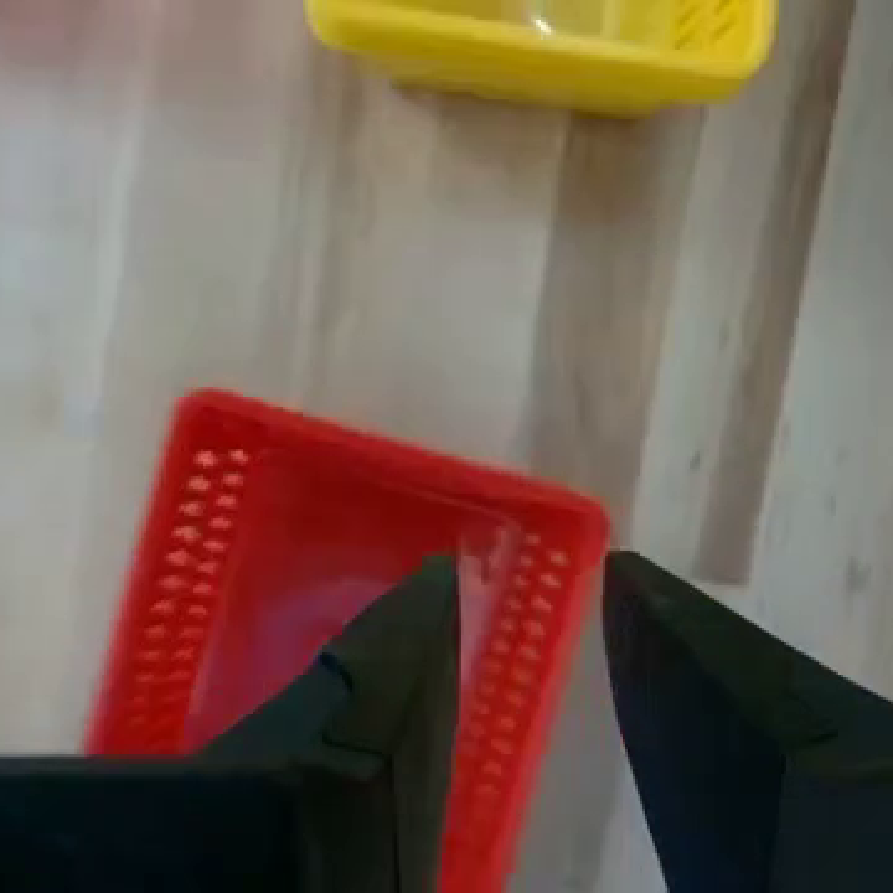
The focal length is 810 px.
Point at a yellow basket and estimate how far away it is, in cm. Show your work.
Location: (542, 45)
Edge pixels: (358, 58), (767, 58)
Span in the image = 767 - 358 = 409 px
True span ≈ 10.9 cm
Depth = focal length × true span / span in the image = 810 × 10.9 / 409 = 21.6 cm
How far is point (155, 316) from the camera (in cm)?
25.9
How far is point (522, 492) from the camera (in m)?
0.207
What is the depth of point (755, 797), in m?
0.063
